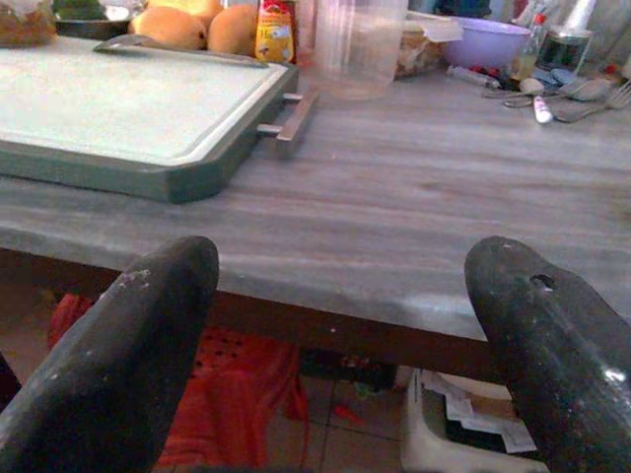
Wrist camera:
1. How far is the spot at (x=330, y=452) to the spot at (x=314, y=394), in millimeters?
126 millimeters
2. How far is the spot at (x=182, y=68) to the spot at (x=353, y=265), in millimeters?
285 millimeters
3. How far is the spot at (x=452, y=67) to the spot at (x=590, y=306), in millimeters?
547 millimeters
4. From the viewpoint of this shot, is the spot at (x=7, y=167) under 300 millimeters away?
yes
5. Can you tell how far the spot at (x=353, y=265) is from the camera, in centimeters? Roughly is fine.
19 centimeters
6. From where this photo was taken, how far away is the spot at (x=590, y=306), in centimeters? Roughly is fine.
7 centimeters
